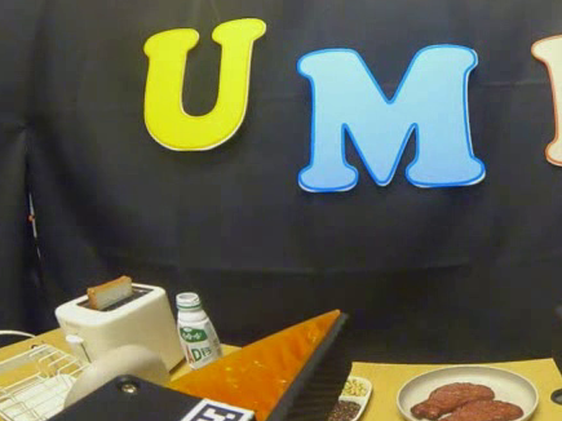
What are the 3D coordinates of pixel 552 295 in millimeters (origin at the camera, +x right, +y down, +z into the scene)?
(498, 209, 682)

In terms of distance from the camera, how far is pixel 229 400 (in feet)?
0.336

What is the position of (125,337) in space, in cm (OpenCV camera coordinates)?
(-26.7, 22.9, 61.4)

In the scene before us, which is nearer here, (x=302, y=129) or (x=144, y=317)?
(x=144, y=317)

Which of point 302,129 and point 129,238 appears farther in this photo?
point 129,238

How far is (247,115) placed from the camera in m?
0.843

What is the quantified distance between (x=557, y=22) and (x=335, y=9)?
18.08 inches

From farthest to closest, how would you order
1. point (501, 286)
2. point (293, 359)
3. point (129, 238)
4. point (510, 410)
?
point (129, 238) > point (501, 286) > point (510, 410) > point (293, 359)

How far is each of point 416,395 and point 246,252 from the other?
0.455 m

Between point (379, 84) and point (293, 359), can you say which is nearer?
point (293, 359)

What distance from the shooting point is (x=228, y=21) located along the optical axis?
846 mm

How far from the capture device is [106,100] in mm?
964

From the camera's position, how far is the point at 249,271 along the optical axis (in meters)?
0.878

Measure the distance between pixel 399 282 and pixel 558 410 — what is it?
0.403m

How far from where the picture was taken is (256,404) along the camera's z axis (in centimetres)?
10.1

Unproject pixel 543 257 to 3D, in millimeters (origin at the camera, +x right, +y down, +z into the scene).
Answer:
(478, 118, 682)

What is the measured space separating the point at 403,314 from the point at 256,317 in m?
0.308

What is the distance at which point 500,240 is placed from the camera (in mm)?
709

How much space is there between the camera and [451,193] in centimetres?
73.0

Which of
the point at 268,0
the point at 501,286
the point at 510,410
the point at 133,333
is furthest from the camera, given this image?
the point at 268,0

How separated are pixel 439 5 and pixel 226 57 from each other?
460 millimetres

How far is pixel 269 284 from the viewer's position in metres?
0.867

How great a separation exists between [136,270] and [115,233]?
109 millimetres
